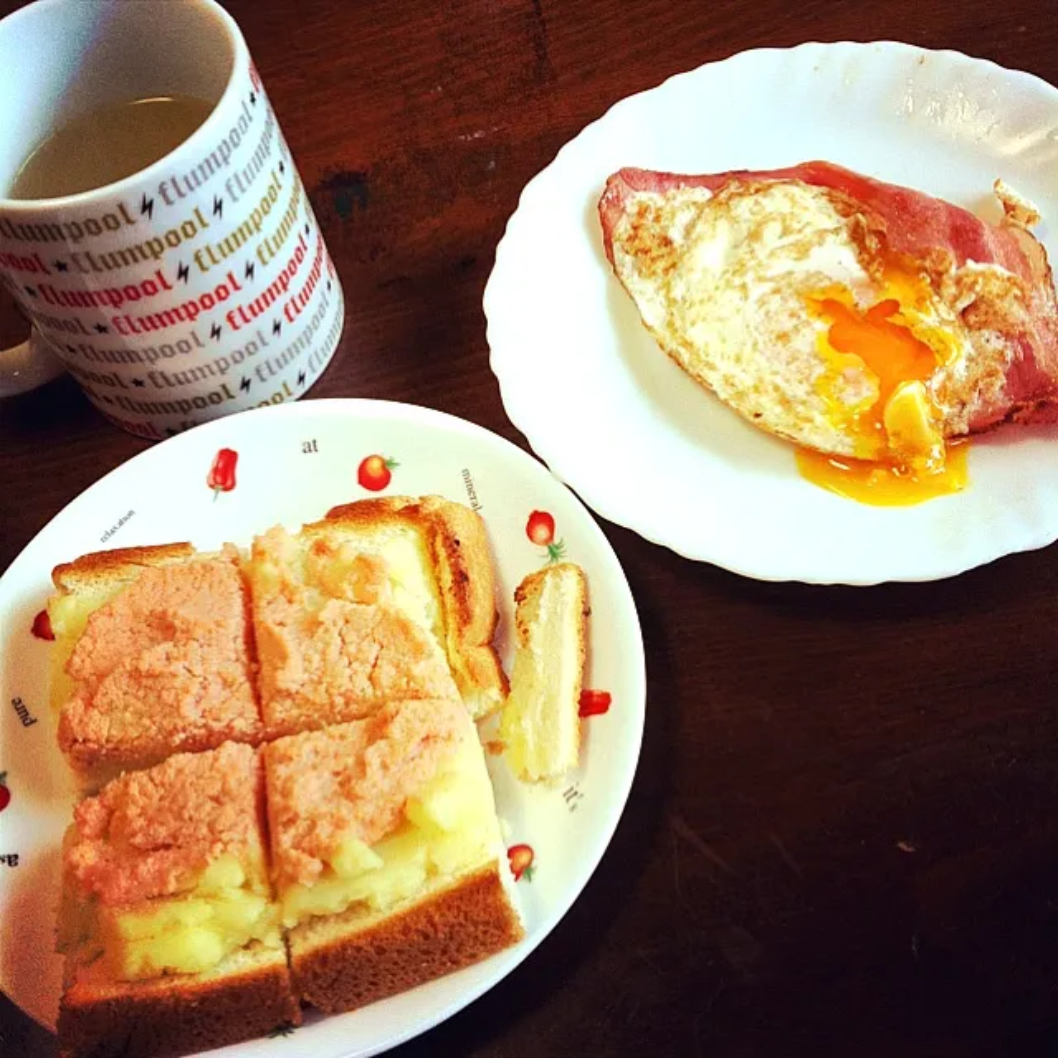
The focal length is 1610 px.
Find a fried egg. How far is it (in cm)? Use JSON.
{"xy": [810, 329], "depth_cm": 48.2}
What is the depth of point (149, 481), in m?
0.45
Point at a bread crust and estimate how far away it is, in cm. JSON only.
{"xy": [402, 943], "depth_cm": 38.4}
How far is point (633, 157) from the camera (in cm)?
51.0
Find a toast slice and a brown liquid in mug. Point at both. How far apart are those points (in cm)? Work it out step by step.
Toast slice: pixel (387, 852), depth ≈ 38.4 cm
Brown liquid in mug: pixel (108, 146), depth ≈ 43.4 cm
Difference in the image plane ≈ 19.7 cm
Depth difference = 43.4 − 38.4 = 5.0 cm
Straight-line distance = √(difference in the image plane² + depth difference²) = √(19.7² + 5.0²) = 20.3 cm
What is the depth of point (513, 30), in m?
0.56
